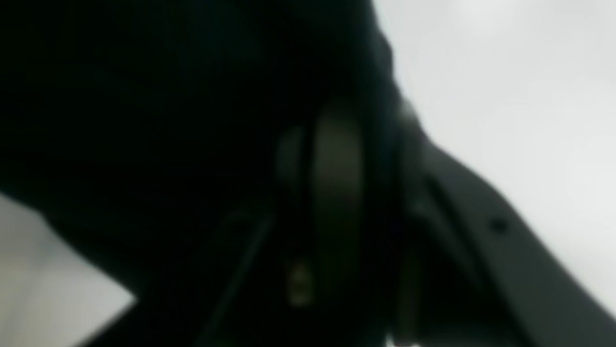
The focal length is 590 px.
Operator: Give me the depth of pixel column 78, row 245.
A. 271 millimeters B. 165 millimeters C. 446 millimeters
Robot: B. 165 millimeters
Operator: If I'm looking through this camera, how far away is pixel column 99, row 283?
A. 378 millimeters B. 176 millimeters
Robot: B. 176 millimeters
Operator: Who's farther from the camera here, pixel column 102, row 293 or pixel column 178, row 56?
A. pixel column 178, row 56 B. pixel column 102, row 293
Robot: B. pixel column 102, row 293
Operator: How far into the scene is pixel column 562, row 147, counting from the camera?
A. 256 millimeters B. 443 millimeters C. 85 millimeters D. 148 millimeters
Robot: D. 148 millimeters
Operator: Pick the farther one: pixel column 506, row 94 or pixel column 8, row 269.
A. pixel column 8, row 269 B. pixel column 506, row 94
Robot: A. pixel column 8, row 269
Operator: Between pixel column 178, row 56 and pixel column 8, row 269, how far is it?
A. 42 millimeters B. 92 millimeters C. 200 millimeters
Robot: B. 92 millimeters
